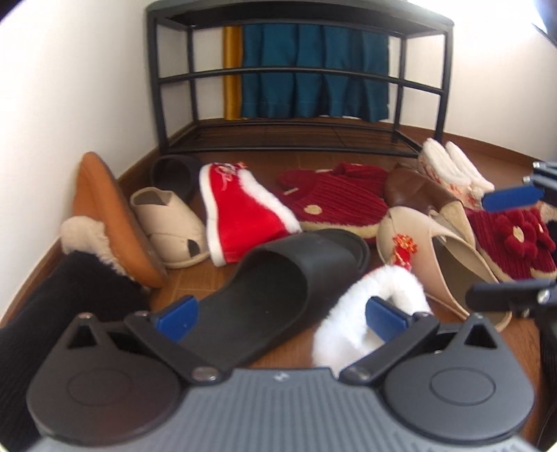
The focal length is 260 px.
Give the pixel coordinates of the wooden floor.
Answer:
(223, 278)

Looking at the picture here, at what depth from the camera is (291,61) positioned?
75.8 centimetres

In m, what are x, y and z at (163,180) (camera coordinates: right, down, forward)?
(-0.270, -0.131, 0.546)

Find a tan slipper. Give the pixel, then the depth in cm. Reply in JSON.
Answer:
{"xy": [115, 219], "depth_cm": 26.9}

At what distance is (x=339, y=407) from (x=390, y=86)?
110.2 centimetres

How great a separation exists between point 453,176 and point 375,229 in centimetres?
31.7

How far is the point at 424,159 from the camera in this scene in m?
0.565

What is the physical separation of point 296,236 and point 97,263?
9.61 inches

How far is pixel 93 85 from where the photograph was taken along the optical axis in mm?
321

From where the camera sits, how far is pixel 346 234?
1.178 ft

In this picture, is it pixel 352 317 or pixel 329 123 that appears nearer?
pixel 352 317

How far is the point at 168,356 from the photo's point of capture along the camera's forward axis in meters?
0.065

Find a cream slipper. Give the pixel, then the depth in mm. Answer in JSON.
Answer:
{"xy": [171, 226], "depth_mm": 352}

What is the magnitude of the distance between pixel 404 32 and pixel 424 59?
27.9 centimetres

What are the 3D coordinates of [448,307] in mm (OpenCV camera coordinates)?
(211, 89, 264)

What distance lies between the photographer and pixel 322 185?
1.496ft

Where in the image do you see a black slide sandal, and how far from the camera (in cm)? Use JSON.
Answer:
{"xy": [279, 278], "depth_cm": 30.6}

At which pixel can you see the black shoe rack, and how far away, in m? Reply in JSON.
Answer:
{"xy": [299, 139], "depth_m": 0.763}

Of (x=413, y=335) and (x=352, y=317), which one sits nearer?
(x=413, y=335)

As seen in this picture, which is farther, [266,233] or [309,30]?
[309,30]

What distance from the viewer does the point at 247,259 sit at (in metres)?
0.300

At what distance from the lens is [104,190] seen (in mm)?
286
